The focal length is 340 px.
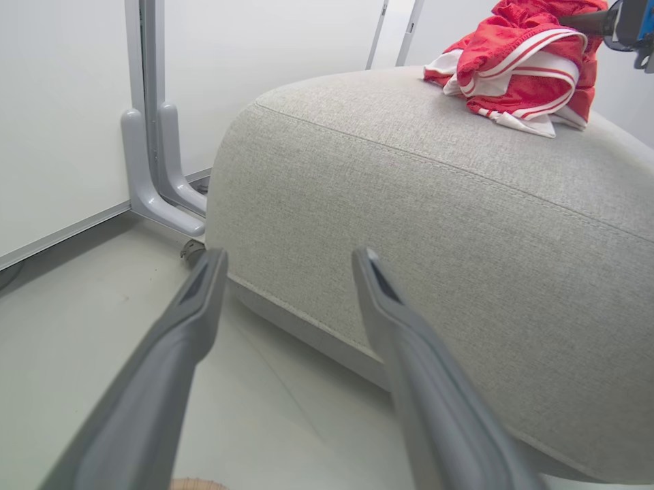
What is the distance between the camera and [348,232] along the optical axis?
12.67 inches

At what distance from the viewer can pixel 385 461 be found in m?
0.41

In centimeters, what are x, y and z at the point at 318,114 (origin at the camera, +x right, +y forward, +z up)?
(-0.8, 33.0, 13.1)

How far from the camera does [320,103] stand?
1.118ft

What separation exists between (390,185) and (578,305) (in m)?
0.17

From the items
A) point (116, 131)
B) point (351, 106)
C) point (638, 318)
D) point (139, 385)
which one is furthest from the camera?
point (116, 131)

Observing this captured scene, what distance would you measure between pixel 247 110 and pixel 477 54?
237mm

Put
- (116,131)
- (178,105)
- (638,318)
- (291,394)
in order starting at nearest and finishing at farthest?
(638,318) → (291,394) → (116,131) → (178,105)

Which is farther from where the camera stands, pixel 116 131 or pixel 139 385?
pixel 116 131

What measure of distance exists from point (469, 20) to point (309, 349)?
1252 mm

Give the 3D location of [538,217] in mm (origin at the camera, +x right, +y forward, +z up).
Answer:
(164, 268, 22)

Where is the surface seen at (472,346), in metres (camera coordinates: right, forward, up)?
(0.134, 0.318, -0.093)

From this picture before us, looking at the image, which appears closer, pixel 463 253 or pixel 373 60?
pixel 463 253

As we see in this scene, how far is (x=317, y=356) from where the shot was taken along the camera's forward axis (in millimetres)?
509

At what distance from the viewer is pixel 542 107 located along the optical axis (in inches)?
13.03

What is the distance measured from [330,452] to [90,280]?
0.45 metres

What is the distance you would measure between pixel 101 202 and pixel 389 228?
496 mm

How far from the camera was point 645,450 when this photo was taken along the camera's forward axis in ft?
0.97

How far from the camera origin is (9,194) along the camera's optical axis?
39.1 cm

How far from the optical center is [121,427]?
0.174ft

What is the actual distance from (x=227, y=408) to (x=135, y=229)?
0.42 metres

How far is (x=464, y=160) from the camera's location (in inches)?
11.38
